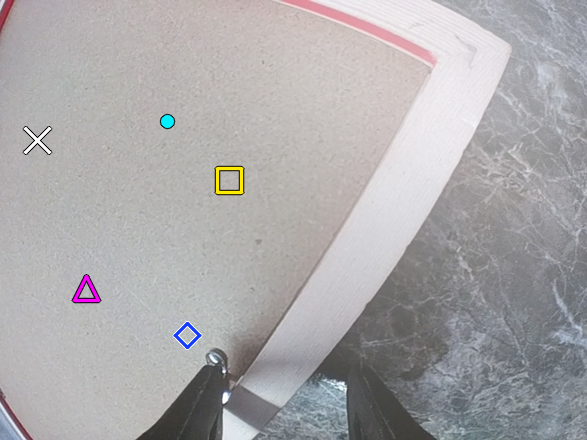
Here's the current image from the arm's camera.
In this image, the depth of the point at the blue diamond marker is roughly 10.7 cm.
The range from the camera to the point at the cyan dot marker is 10.1 cm.
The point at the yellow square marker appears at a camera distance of 9.6 cm.
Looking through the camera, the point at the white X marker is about 12.6 cm away.
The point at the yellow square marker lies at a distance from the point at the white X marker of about 12.1 cm.
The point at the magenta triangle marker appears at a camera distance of 12.0 cm.
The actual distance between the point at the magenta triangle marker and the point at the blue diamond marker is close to 5.7 cm.
